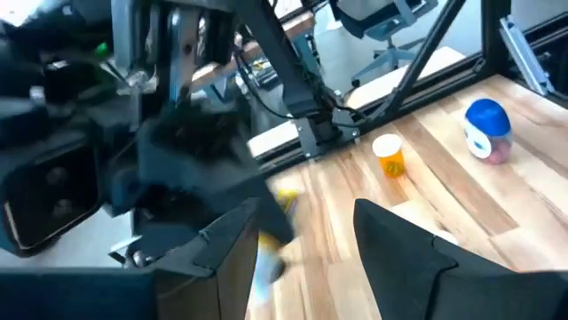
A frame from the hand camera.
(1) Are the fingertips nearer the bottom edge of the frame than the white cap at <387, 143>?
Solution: Yes.
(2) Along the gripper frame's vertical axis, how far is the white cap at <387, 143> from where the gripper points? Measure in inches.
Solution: It's 3.2 inches down.
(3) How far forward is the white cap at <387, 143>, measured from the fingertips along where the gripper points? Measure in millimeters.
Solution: Something like 373 millimeters.
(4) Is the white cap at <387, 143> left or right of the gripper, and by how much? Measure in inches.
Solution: Best guess: 6.3 inches right.
